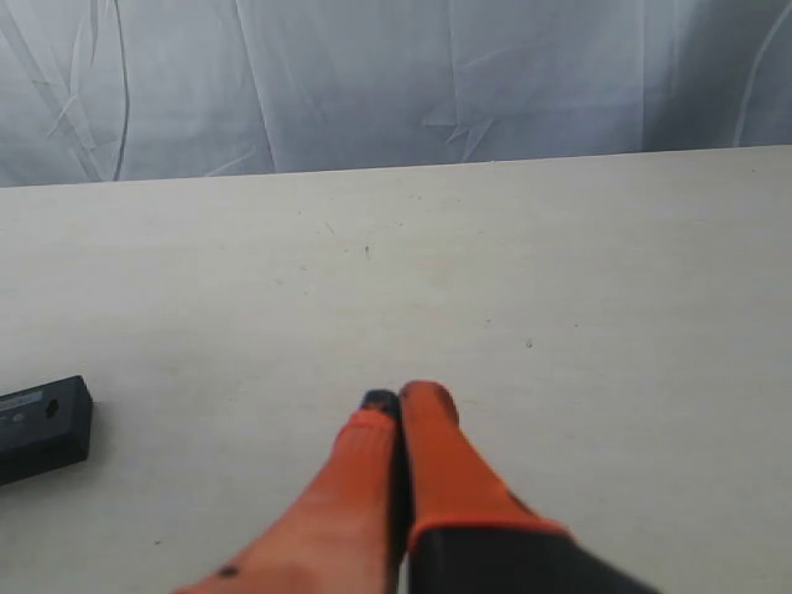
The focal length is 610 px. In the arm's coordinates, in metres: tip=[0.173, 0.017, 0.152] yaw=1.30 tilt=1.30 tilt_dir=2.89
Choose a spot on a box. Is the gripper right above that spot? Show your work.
Box: pixel (38, 428)
Going straight down, the gripper lands: below the image
Offset right in the image ≈ -0.207 m
Offset up in the image ≈ 0.153 m
Image right, in the arm's axes = (cos(yaw), sin(yaw)) = (cos(1.30), sin(1.30)) = (0.267, 0.964)
Image up, in the arm's axes = (-sin(yaw), cos(yaw)) = (-0.964, 0.267)
Move = offset right × image right + offset up × image up = -0.207 × (0.267, 0.964) + 0.153 × (-0.964, 0.267) = (-0.203, -0.159) m
Goal = tip + move = (0.173, 0.017) + (-0.203, -0.159) = (-0.030, -0.142) m
Distance to move = √((-0.203)² + (-0.159)²) = 0.258 m
Lined up (within 0.02 m)? 0.258 ≥ 0.02, so no
